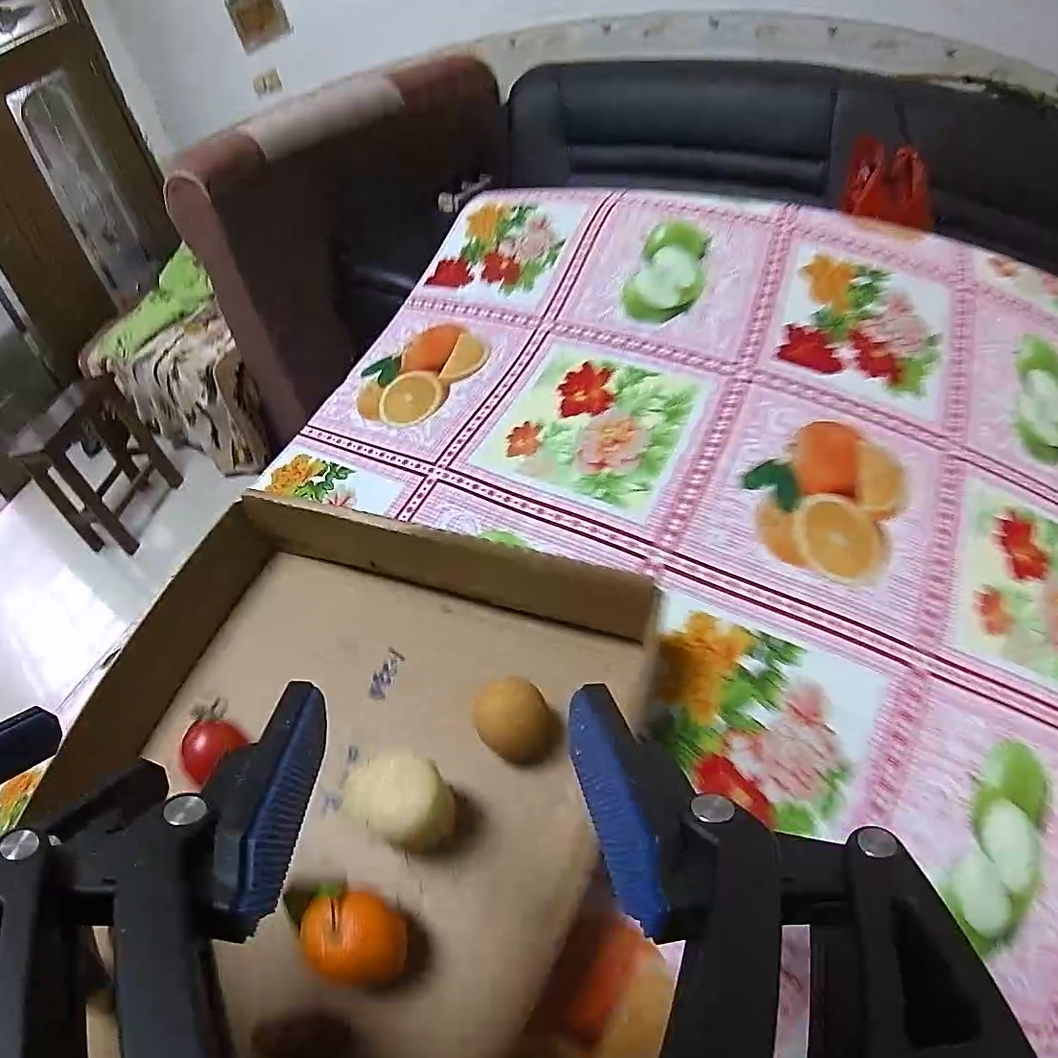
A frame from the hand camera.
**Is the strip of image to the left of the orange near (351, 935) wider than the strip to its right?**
No

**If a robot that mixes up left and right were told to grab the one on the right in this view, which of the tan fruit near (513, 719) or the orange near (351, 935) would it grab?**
The orange

